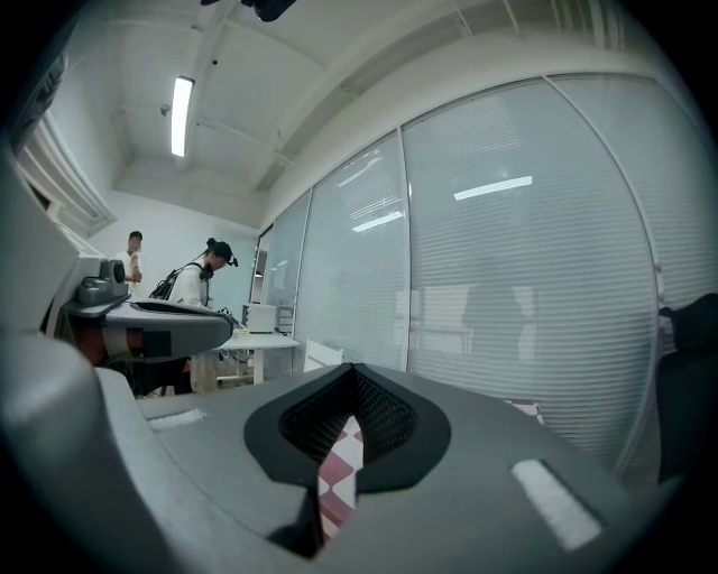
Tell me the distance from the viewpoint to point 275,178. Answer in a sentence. From where the picture was taken, point 275,178 is about 8ft away.
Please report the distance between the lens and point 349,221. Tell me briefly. The photo places point 349,221 at a depth of 4ft.
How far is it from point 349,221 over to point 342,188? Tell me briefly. From point 349,221 to point 342,188 it is 1ft.
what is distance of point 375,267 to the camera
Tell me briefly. The z-distance from the camera to point 375,267 is 3ft.
